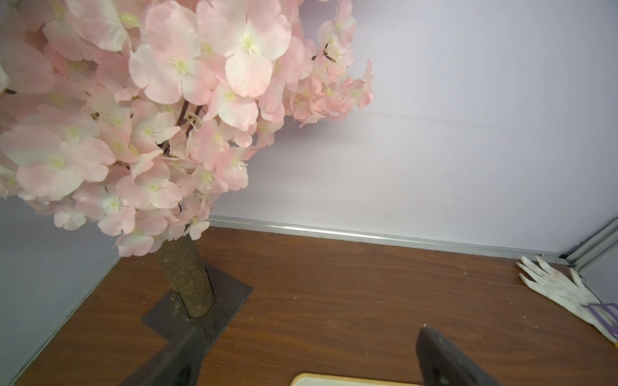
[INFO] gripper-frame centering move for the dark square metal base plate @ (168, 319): 246 millimeters to the left, then 253 millimeters down.
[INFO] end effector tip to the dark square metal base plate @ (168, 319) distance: 400 millimeters.
